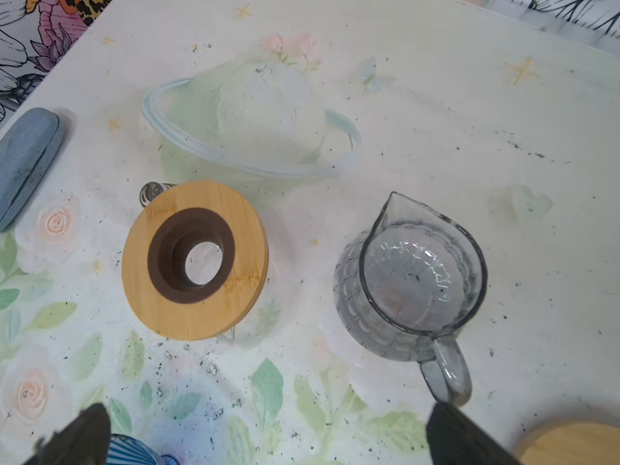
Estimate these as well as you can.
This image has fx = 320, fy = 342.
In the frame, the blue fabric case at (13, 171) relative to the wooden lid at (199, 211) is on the left.
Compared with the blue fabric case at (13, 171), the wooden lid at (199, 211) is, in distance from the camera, closer.
